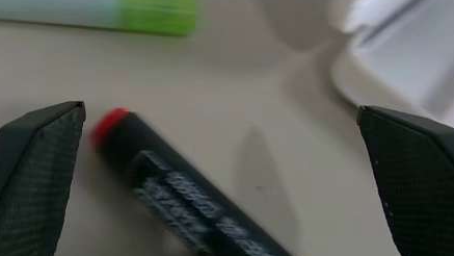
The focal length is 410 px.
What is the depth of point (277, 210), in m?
0.143
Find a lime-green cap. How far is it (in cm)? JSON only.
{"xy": [157, 5], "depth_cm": 17.3}
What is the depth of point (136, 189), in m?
0.127
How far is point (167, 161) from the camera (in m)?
0.129
